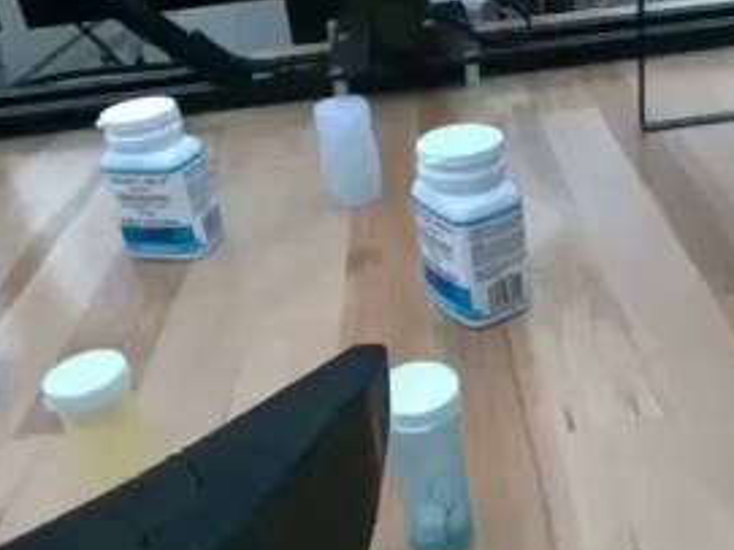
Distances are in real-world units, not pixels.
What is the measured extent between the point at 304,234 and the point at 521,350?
0.584 ft

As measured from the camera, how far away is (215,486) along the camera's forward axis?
72 millimetres

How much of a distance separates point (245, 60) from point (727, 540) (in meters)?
0.592

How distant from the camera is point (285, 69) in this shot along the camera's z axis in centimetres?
75.5

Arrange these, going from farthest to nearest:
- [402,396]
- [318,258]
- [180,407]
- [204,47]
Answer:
1. [204,47]
2. [318,258]
3. [180,407]
4. [402,396]

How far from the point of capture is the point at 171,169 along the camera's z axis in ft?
1.626

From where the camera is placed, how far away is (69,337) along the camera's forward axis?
0.466 m

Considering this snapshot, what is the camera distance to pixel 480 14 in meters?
0.781

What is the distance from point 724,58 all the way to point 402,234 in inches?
13.74

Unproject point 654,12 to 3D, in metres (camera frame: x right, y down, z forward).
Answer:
(0.247, -0.227, 0.722)

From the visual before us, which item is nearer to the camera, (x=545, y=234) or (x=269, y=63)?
(x=545, y=234)

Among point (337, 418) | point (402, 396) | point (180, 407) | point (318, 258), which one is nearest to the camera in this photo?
point (337, 418)

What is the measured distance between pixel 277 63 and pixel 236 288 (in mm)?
337

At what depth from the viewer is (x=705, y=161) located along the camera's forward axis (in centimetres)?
51.7

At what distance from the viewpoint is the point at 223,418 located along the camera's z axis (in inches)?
15.19

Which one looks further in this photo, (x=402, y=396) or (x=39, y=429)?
(x=39, y=429)

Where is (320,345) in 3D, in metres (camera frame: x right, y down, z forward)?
(-0.019, 0.032, 0.420)

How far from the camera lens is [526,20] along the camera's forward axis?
0.768 m

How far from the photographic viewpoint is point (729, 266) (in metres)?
0.412

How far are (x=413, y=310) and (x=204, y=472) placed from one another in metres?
0.358

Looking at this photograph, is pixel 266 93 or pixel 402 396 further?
pixel 266 93

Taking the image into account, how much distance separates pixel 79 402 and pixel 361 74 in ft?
1.522

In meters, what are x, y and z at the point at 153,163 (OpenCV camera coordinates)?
(-0.111, -0.060, 0.494)
